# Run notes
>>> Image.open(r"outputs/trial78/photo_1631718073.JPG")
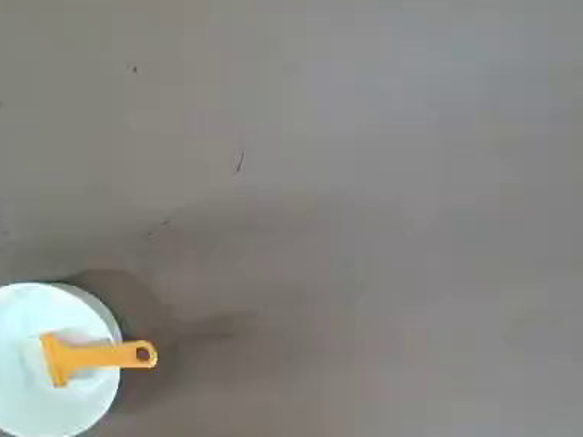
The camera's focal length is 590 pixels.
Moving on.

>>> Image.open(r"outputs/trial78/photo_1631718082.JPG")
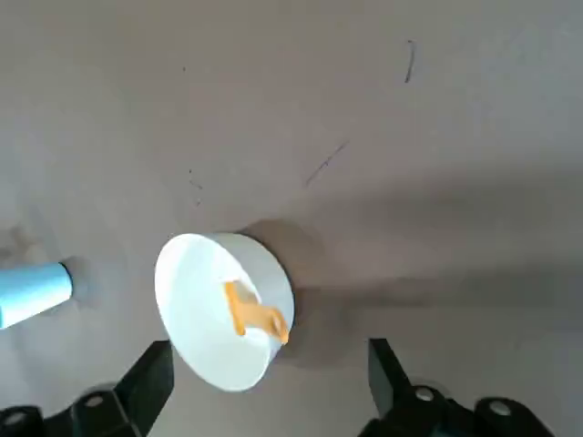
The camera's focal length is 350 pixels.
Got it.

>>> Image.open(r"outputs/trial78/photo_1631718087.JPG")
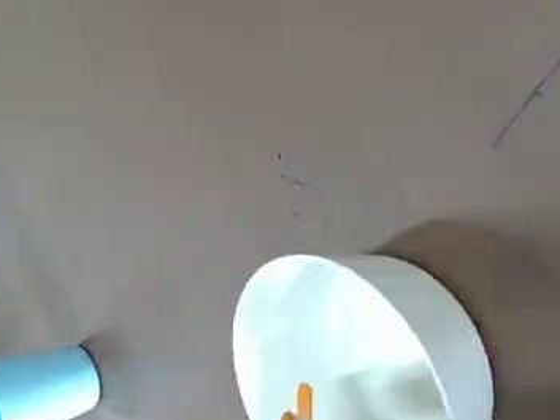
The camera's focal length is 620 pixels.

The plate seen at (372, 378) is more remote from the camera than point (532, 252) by 65 mm.
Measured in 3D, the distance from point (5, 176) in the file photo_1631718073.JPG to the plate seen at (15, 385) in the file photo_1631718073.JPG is 161 mm.
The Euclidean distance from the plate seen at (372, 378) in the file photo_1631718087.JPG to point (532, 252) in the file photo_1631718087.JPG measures 101 mm.
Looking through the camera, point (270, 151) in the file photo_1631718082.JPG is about 247 mm away.
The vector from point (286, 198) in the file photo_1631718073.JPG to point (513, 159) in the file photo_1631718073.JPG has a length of 170 mm.
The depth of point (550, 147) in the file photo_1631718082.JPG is 157 mm.
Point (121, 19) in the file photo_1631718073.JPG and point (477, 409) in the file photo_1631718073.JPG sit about 400 mm from each other.
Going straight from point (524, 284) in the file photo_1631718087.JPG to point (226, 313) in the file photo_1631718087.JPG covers 196 mm.
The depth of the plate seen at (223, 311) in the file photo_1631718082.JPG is 301 mm.
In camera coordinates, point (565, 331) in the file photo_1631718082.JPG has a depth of 169 mm.
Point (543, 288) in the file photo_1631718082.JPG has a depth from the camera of 170 mm.
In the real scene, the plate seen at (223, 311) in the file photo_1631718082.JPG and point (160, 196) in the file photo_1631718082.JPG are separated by 124 mm, point to point.
